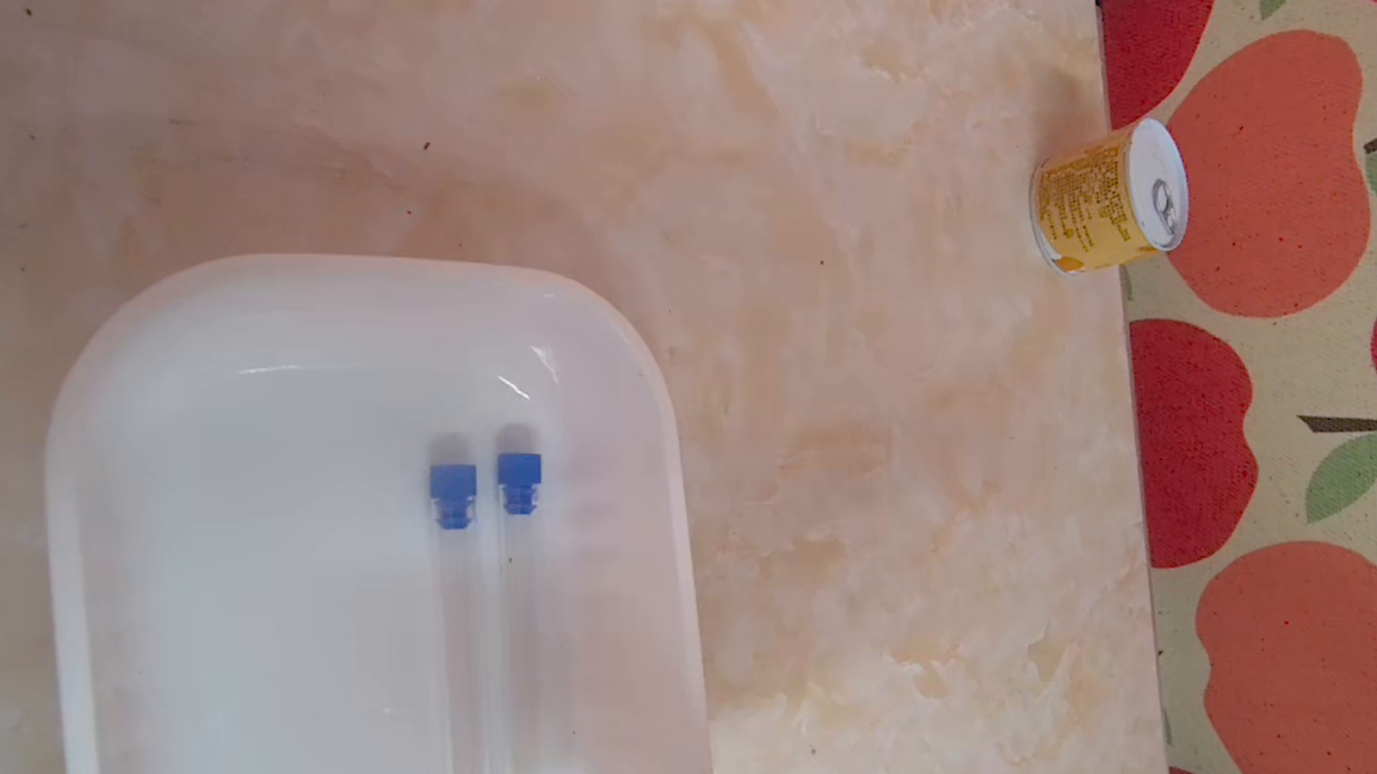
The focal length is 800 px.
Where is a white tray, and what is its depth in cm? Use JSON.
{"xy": [263, 402], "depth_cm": 24.8}
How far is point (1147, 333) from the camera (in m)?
0.652
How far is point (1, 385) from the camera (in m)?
0.215
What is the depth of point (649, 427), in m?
0.263
